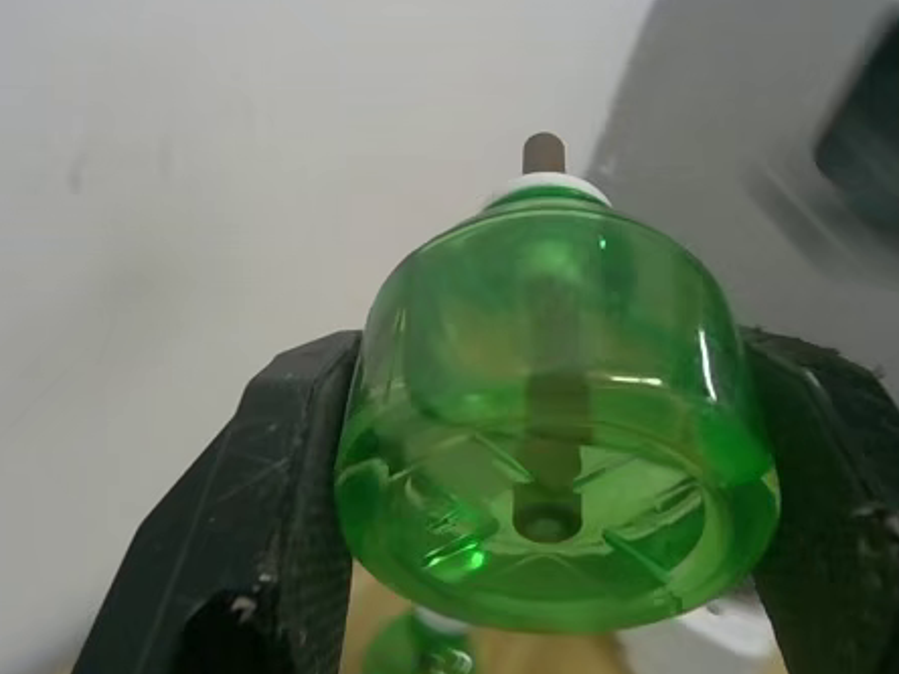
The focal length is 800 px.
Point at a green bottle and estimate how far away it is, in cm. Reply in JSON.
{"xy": [553, 462], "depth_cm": 7.4}
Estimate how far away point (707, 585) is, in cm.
8.1
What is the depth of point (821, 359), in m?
0.078
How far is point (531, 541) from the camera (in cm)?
8.0
